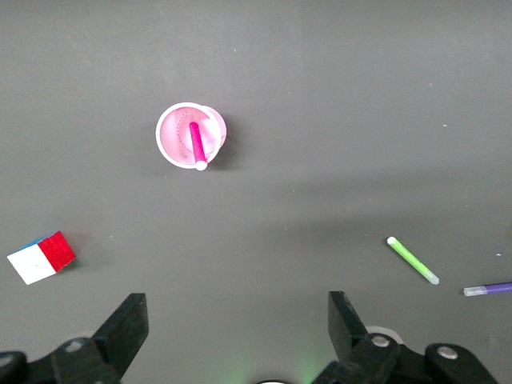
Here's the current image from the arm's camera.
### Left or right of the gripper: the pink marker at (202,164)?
To grasp the pink marker at (202,164), the jaws have to slide left.

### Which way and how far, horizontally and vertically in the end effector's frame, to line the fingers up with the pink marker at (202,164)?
To line the gripper up with the pink marker at (202,164) in its own frame, it should move 67 mm left and 81 mm up.

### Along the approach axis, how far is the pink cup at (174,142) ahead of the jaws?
The remaining forward travel before the fingers are even with the pink cup at (174,142) is 337 mm.

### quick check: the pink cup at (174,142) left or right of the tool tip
Measured against the claw, the pink cup at (174,142) lies left.

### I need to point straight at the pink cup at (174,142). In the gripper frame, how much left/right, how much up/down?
Aligning the claw with the pink cup at (174,142) in the gripper frame takes 123 mm left and 118 mm up.

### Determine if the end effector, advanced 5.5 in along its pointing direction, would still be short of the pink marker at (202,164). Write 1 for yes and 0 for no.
1

